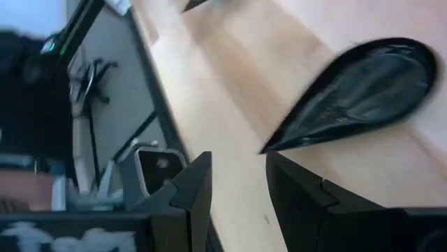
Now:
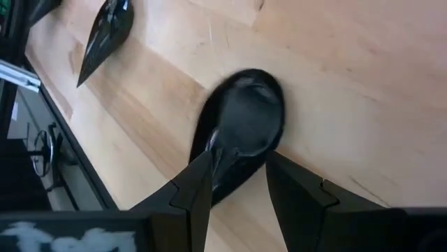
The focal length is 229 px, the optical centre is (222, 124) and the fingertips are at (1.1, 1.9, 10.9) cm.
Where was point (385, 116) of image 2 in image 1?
out of view
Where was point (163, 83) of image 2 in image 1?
[277, 32]
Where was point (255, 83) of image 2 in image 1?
[398, 54]
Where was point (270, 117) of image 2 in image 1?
[403, 93]
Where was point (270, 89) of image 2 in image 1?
[418, 62]
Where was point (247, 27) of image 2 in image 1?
out of view
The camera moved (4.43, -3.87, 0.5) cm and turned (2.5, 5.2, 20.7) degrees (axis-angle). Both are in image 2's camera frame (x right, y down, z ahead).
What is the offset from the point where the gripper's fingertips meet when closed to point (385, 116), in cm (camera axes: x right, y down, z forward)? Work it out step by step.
Same point in image 1: out of view, so can't triangulate
Depth ≈ 9.1 cm
Right of the camera = (x - centre x) · depth / focal length = (385 - 222) · 9.1 / 229 = 6.5 cm
Down from the camera = (y - centre y) · depth / focal length = (116 - 124) · 9.1 / 229 = -0.3 cm
From the fingertips = (right, down, depth) - fingertips = (6.5, -0.3, 9.1) - (1.1, 1.9, 10.9) = (5.4, -2.2, -1.8) cm
Between the fingers? no
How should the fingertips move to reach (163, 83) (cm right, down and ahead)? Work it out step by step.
Same point in image 1: (277, 32)
Lens distortion: small
Corrected for the turn = (277, 32) rotated by (-2.5, -5.2, -20.7) degrees = (222, 35)
Parallax in x = 222 - 163 = 59 px
Pixels from centre = 222 - 222 = 0 px
Depth = (focal length · move right - pixels from centre · move ahead) / parallax = (229 · 4.43 - 0 · 0.5) / 59 = (1014.47 - 0) / 59 = 1014.47 / 59 = 17.2 cm
Right of the camera = (x - centre x) · depth / focal length = (163 - 222) · 17.2 / 229 = -4.4 cm
Down from the camera = (y - centre y) · depth / focal length = (83 - 124) · 17.2 / 229 = -3.1 cm
From the fingertips = (right, down, depth) - fingertips = (-4.4, -3.1, 17.2) - (1.1, 1.9, 10.9) = (-5.5, -5.0, 6.3) cm
Between the fingers? no
